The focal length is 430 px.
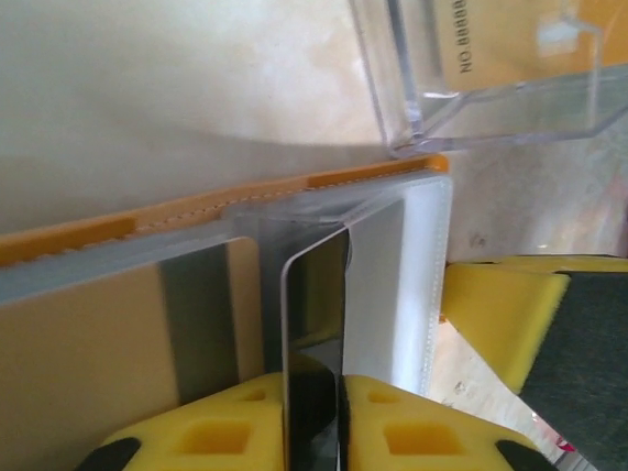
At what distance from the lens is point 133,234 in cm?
7.7

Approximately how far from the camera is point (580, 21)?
9.9cm

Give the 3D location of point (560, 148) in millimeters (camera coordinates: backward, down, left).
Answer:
(-211, -43, -121)

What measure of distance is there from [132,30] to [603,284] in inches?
4.73

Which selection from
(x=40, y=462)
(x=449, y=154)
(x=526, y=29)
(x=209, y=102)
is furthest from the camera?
(x=449, y=154)

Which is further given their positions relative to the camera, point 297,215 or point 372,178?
point 372,178

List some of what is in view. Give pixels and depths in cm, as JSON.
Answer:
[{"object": "card holder", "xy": [68, 238], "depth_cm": 7.0}, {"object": "dark card", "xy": [318, 299], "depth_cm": 7.9}]

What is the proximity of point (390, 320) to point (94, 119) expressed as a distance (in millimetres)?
93

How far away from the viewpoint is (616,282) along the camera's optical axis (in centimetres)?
10.9

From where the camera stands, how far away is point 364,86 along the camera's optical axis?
10.9 centimetres

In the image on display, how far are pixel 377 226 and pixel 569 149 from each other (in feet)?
0.536

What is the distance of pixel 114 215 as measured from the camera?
2.95 inches

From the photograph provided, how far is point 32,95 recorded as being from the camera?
63 mm

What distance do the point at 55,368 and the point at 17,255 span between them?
0.061ft

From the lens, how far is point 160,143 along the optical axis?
0.255 feet

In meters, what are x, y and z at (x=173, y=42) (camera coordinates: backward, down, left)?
(-0.075, -0.034, 0.024)

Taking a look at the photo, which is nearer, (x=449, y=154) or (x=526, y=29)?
(x=526, y=29)

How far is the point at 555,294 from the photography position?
0.370ft
